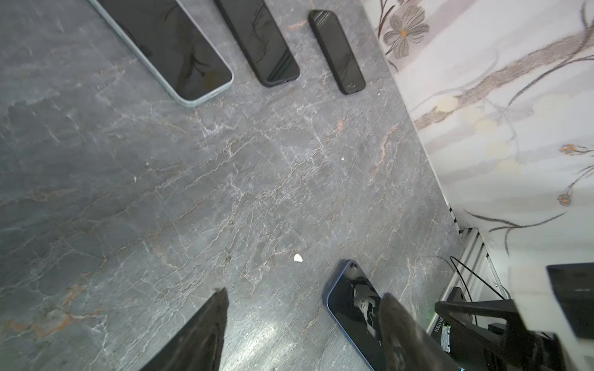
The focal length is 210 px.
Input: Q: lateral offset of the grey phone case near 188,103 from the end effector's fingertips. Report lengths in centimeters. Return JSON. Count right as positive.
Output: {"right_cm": -11.7}
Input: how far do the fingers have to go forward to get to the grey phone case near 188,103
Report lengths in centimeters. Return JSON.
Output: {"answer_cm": 16.8}
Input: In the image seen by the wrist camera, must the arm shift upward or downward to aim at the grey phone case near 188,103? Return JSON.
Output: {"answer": "up"}
